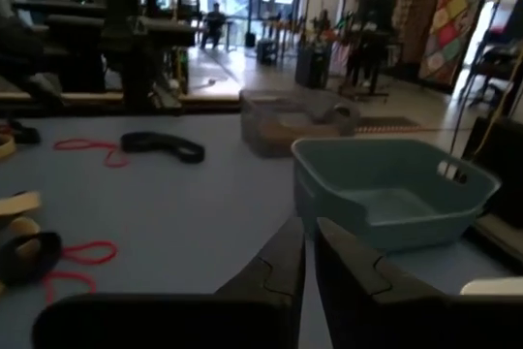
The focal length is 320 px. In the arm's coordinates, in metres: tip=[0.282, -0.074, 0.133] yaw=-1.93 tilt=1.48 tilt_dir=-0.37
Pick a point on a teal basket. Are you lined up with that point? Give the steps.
Teal basket: at (393, 189)
Going straight down, the gripper lands: below the image
Error right in the image ≈ 0.160 m
Error up in the image ≈ 0.302 m
Image right, in the arm's axes = (cos(yaw), sin(yaw)) = (cos(-1.93), sin(-1.93)) = (-0.352, -0.936)
Image up, in the arm's axes = (-sin(yaw), cos(yaw)) = (0.936, -0.352)
Move = error right × image right + error up × image up = 0.160 × (-0.352, -0.936) + 0.302 × (0.936, -0.352) = (0.226, -0.256) m
New position = tip + move = (0.282, -0.074) + (0.226, -0.256) = (0.508, -0.330) m
Length of the move = √(0.226² + (-0.256)²) = 0.341 m
Lined up (within 0.02 m)? 0.341 ≥ 0.02, so no
